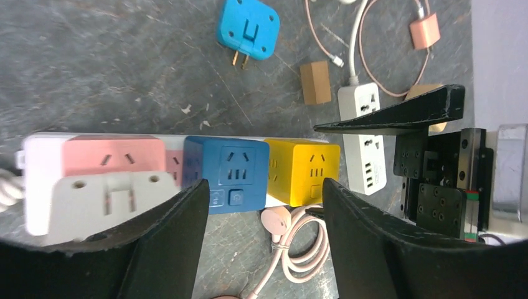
Q: How far must I translate sideways so my jaws align with the yellow plug @ (x=305, y=171), in centimetres? Use a full sentence.
A: The arm's lateral step to align the jaws with the yellow plug @ (x=305, y=171) is 3.7 centimetres to the right.
Q: fingertips to the yellow plug @ (x=305, y=171), forward component along the gripper's pointing direction only, in centimetres? Use a full sentence.
A: The approach depth from the fingertips to the yellow plug @ (x=305, y=171) is about 6.5 centimetres.
Q: Can you confirm the blue plug @ (x=227, y=171) lies to the right of the end effector? Answer yes or no.
A: no
Q: Quick check: fingertips to the blue plug @ (x=227, y=171), along the approach axis, how far, in centimetres? Use a full sentence.
A: For the fingertips to be even with the blue plug @ (x=227, y=171), the arm must advance 4.2 centimetres.
